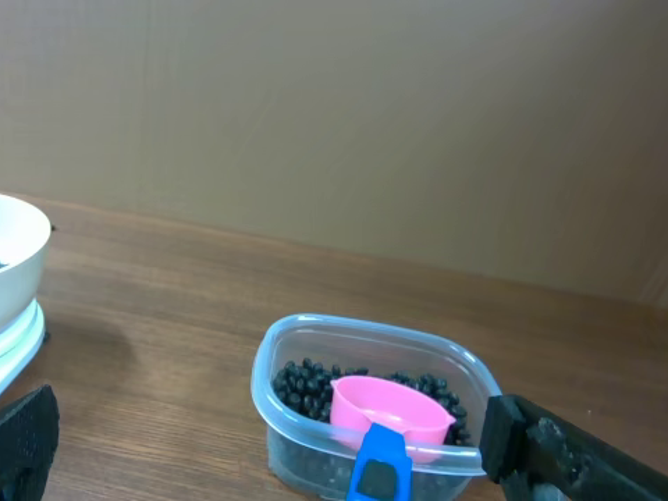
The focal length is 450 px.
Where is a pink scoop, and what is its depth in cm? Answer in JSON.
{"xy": [370, 398], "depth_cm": 31.3}
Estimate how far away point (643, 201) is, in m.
0.580
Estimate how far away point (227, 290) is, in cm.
49.5
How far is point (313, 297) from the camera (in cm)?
51.2
